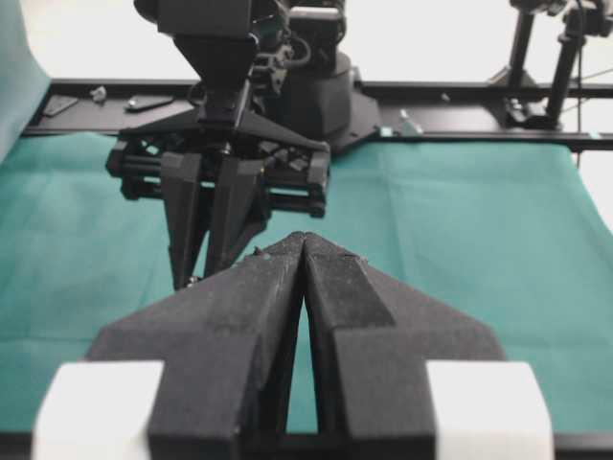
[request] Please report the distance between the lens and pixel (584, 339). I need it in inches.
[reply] Approximately 18.4 inches.
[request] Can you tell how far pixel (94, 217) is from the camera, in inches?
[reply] Approximately 21.5 inches.
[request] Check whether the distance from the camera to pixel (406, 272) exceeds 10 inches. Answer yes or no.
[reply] Yes.
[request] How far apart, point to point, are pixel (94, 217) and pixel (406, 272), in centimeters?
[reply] Approximately 28.0 centimeters.
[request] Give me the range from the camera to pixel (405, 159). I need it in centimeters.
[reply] Approximately 64.8 centimeters.
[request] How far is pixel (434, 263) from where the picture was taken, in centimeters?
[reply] Approximately 51.9 centimeters.
